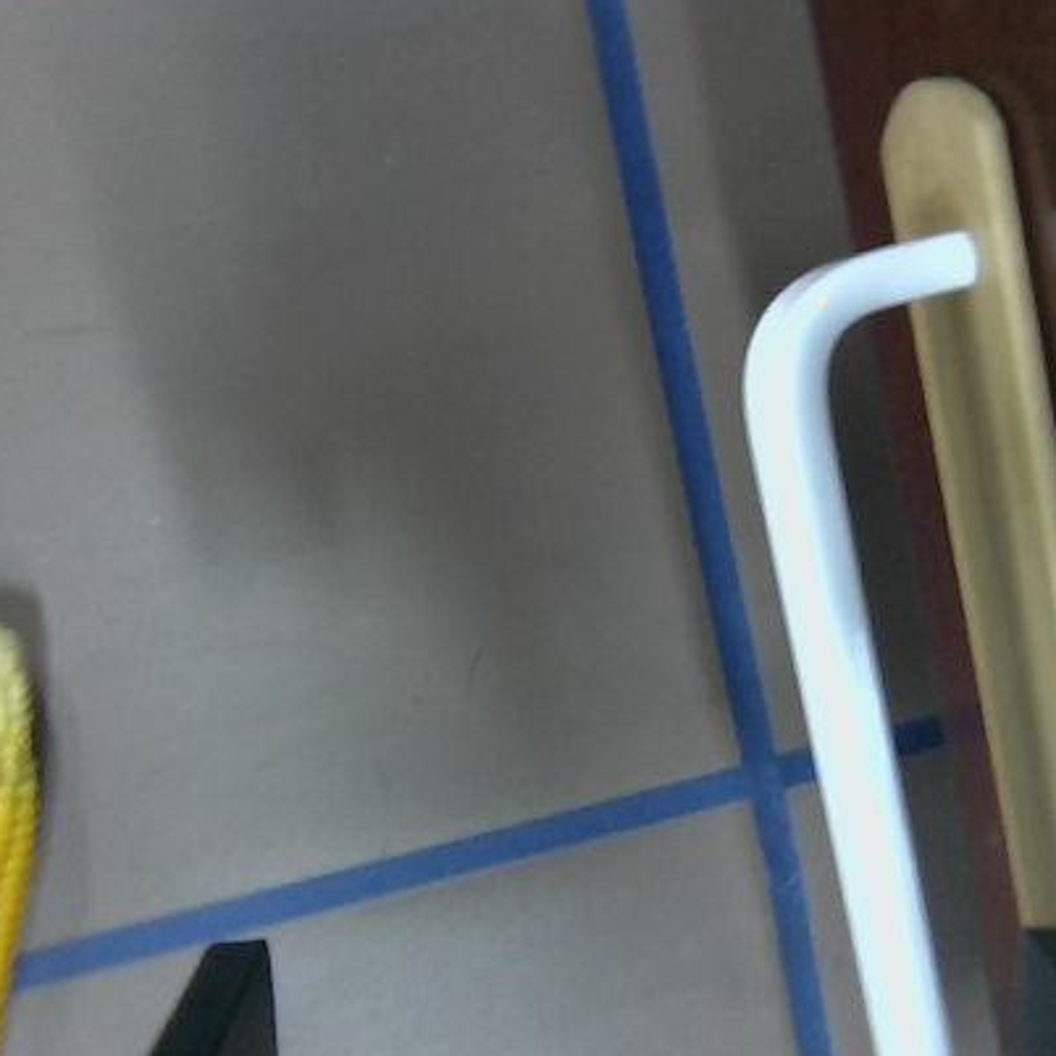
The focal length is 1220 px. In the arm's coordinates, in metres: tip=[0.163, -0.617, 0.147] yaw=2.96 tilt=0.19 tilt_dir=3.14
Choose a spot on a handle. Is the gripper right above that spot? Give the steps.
Handle: at (786, 374)
Spot straight below the gripper: (479, 698)
Gap right in the image ≈ 0.026 m
Gap up in the image ≈ 0.077 m
Image right, in the arm's axes = (cos(yaw), sin(yaw)) = (cos(2.96), sin(2.96)) = (-0.984, 0.181)
Image up, in the arm's axes = (-sin(yaw), cos(yaw)) = (-0.181, -0.984)
Move = gap right · image right + gap up · image up = 0.026 · (-0.984, 0.181) + 0.077 · (-0.181, -0.984) = (-0.040, -0.071) m
Goal = tip + move = (0.163, -0.617) + (-0.040, -0.071) = (0.123, -0.688) m
Length of the move = √((-0.040)² + (-0.071)²) = 0.081 m
Lined up (within 0.02 m)? 0.081 ≥ 0.02, so no
